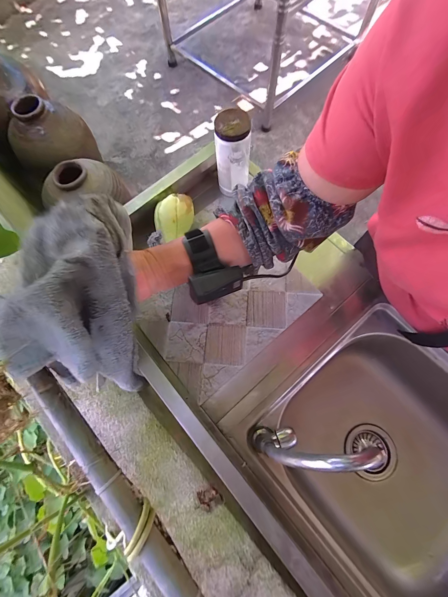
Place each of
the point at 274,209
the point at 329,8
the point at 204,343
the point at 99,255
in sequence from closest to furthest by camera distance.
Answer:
the point at 99,255
the point at 274,209
the point at 204,343
the point at 329,8

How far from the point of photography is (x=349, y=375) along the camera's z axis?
618mm

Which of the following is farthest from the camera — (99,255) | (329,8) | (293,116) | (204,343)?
(329,8)

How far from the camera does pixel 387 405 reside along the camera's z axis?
585 millimetres

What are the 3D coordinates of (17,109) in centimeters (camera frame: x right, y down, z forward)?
(-79.7, -73.0, 101.3)

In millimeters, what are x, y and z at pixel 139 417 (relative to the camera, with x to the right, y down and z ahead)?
(-158, 224, 493)

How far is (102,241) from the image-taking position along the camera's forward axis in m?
0.25

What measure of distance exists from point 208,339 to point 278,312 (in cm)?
13.7

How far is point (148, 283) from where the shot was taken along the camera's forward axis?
13.08 inches

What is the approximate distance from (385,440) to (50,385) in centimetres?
65.3

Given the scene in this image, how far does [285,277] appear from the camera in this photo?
502 millimetres

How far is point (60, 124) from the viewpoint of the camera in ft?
3.49

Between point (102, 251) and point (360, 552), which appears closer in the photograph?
point (102, 251)

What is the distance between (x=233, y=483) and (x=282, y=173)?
39.6 centimetres

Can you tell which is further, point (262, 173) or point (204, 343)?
point (204, 343)

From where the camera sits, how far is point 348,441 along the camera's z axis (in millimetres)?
590

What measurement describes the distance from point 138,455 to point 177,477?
0.262 feet

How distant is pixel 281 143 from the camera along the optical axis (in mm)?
1477

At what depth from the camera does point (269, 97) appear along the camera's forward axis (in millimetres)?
1357

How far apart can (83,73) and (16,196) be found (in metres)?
1.14

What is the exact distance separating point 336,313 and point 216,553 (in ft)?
1.48

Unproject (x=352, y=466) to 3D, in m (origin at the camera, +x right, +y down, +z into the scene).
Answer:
(0.129, 0.168, 0.263)

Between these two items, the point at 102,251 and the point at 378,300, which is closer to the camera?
the point at 102,251
